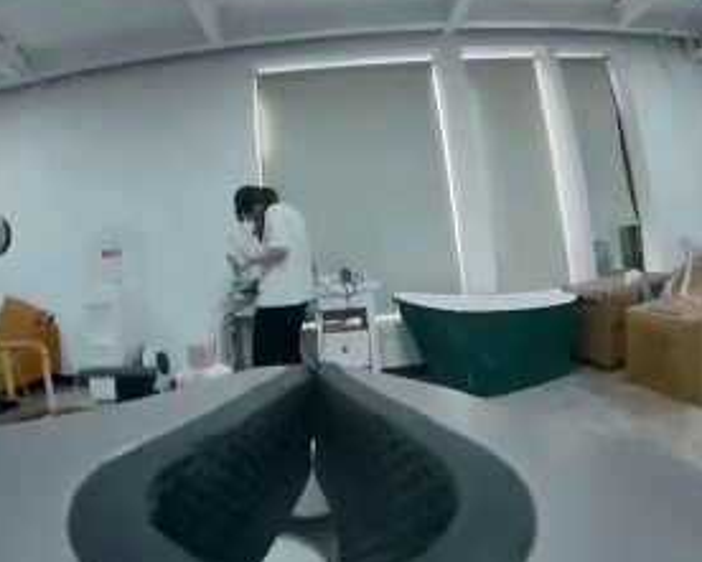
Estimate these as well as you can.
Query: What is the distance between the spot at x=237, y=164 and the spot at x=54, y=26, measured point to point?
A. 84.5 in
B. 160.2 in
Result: A. 84.5 in
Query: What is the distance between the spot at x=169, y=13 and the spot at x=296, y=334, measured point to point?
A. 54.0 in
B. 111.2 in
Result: B. 111.2 in
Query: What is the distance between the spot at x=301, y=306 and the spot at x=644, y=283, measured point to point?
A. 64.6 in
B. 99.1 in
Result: B. 99.1 in
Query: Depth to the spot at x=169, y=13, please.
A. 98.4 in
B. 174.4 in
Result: A. 98.4 in
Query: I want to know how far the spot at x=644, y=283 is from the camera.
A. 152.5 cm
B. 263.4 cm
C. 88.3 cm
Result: B. 263.4 cm
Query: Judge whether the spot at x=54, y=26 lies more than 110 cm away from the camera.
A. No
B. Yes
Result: B. Yes
